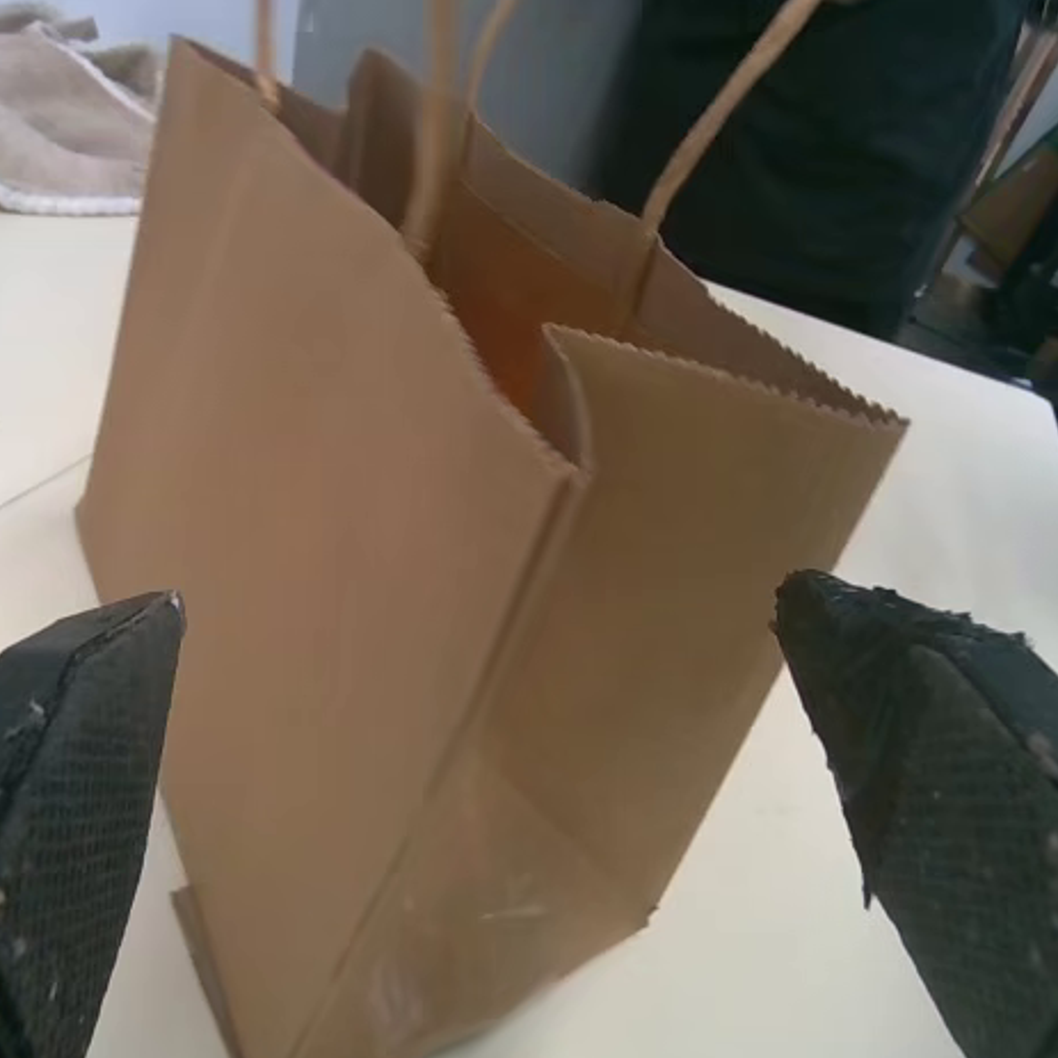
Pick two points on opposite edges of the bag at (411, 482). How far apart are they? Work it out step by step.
Physical size ≈ 17.7 cm
Edges: (195, 899), (564, 190)
Apparent size = sqrt((564 - 195)^2 + (899 - 190)^2) = 799 px
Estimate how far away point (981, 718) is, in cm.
6.7
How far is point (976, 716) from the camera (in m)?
0.068
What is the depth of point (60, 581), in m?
0.292
